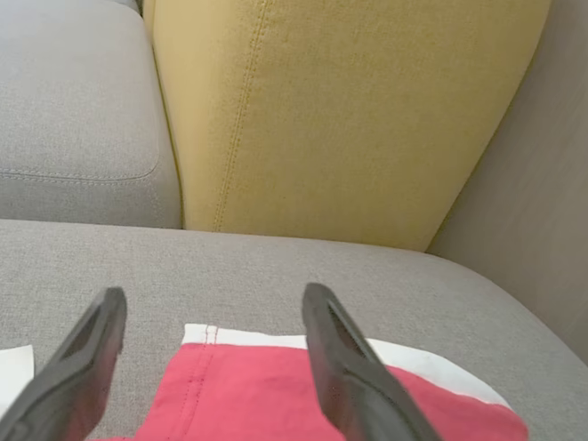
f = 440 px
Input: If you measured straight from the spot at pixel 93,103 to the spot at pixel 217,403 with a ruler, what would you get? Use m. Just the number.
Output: 0.528
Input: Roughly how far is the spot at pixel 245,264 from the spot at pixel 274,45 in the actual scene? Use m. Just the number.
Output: 0.196
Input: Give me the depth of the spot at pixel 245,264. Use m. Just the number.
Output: 0.340
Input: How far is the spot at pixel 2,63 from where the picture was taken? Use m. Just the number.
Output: 0.581
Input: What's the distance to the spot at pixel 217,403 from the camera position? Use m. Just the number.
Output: 0.170
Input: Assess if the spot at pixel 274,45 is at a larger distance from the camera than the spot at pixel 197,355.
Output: yes
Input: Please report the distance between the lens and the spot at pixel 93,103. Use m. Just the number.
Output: 0.576
